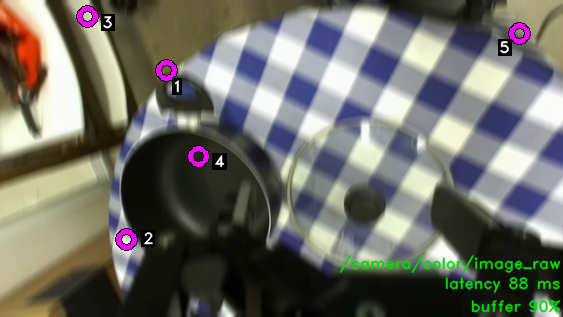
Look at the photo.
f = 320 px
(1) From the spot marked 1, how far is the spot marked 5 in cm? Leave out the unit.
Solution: 117.9
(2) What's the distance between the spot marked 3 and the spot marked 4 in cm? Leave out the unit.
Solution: 64.5
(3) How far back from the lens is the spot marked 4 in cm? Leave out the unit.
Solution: 57.1
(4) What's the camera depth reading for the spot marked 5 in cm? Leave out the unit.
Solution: 51.8
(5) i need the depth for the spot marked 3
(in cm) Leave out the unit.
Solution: 89.9
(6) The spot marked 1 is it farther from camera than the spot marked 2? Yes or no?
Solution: Yes
